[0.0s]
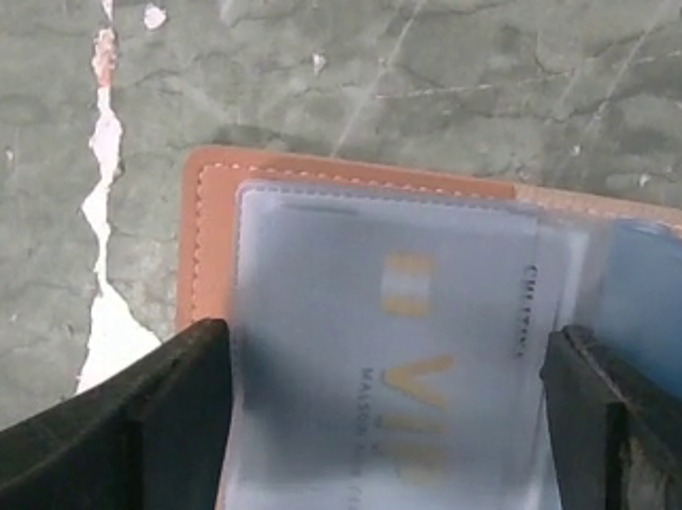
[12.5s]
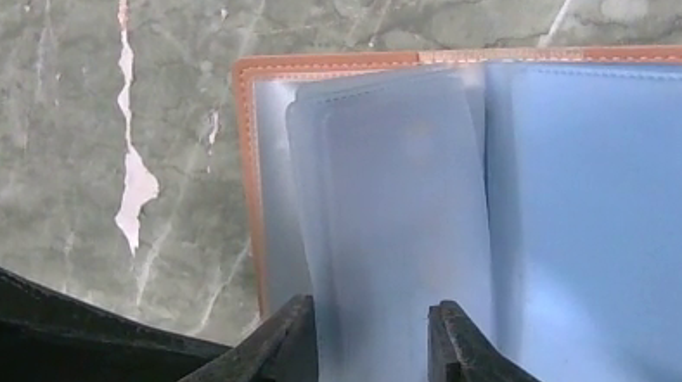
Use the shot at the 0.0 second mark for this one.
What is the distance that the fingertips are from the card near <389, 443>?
0.8 in.
